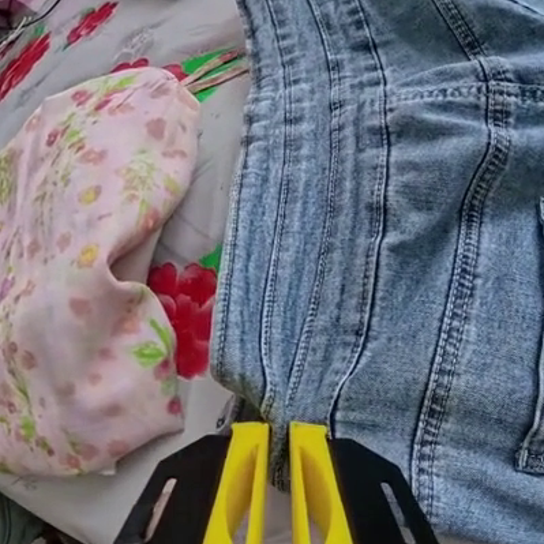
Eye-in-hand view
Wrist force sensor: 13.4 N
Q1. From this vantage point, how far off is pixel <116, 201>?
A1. 290 millimeters

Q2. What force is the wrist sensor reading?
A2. 13.4 N

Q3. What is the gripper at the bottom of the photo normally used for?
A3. Grasping and holding things

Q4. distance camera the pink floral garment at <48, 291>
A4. 271 millimeters

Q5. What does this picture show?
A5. A gripper with yellow and black fingers is at the edge of a blue denim item, next to a pale pink floral fabric item on a light floral cloth.

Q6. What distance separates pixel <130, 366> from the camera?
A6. 284 millimeters

